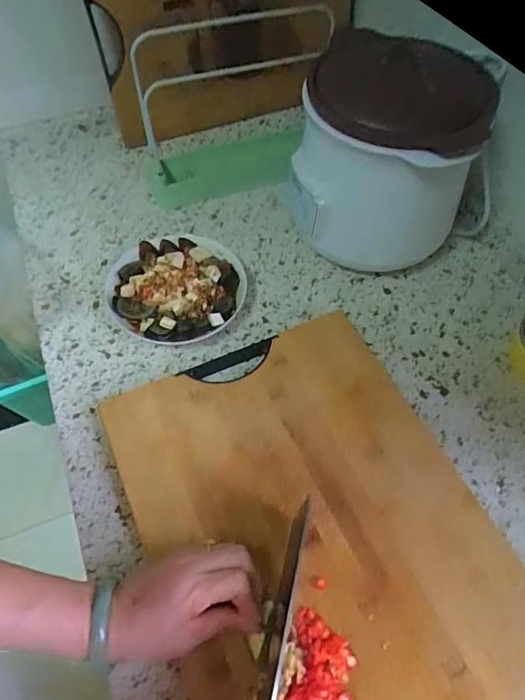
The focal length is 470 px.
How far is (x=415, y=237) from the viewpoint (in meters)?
0.56

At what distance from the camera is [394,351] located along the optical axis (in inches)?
22.10

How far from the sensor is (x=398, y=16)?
87.9 cm

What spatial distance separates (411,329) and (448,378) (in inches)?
2.98

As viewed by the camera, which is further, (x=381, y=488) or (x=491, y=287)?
(x=491, y=287)

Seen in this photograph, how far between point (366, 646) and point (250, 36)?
0.69 meters

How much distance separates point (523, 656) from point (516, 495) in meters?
0.15

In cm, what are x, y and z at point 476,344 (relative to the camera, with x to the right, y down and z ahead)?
(25.5, -0.6, 56.6)

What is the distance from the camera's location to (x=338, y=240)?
1.938ft

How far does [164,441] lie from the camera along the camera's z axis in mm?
474

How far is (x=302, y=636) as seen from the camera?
0.38 meters

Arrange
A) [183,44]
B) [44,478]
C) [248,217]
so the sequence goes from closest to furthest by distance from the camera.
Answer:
[183,44]
[248,217]
[44,478]

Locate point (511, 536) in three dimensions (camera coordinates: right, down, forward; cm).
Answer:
(23.5, 17.6, 44.8)

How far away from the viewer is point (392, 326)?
58.0 centimetres

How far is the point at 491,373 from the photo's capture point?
1.784 feet

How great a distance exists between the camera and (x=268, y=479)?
0.45 metres

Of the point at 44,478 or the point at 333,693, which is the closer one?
the point at 333,693

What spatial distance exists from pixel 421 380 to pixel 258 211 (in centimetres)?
33.9

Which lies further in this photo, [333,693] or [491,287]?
[491,287]

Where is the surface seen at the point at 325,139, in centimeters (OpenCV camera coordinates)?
(6.4, -21.2, 47.8)

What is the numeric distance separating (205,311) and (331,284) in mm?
173

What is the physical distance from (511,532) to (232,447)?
10.90 inches

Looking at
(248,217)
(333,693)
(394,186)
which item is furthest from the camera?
(248,217)
